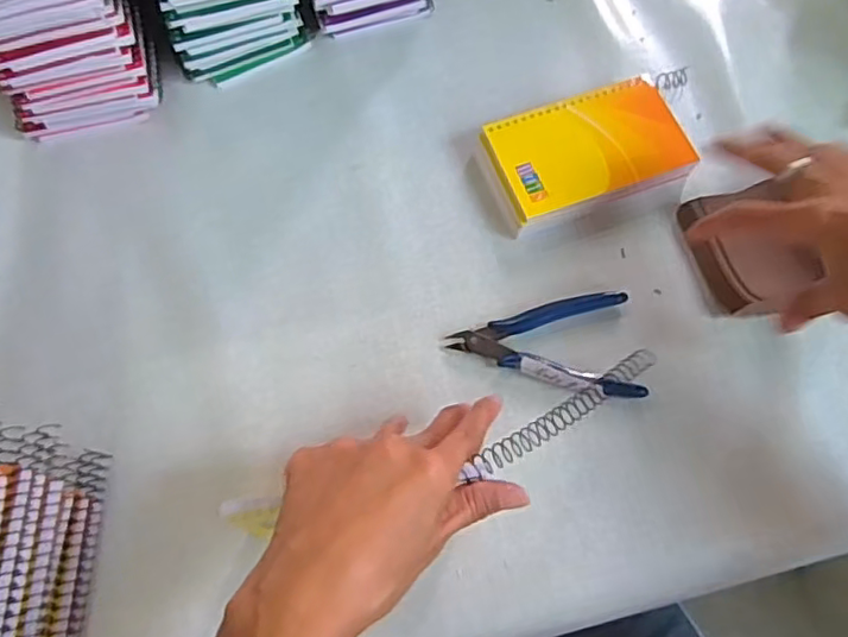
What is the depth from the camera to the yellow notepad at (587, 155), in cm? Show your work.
Edge pixels: (488, 185), (678, 119)
Actual size across the view ≈ 14.2 cm
Size in the image = sqrt((678 - 488)^2 + (185 - 119)^2) = 201 px
Focal length ≈ 690 px
Distance = focal length * actual size / size in the image = 690 * 14.2 / 201 = 48.7 cm
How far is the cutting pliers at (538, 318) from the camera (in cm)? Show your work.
Edge pixels: (443, 339), (628, 299)
Actual size across the view ≈ 12.0 cm
Size in the image = sqrt((628 - 443)^2 + (339 - 299)^2) = 189 px
Distance = focal length * actual size / size in the image = 690 * 12.0 / 189 = 43.8 cm
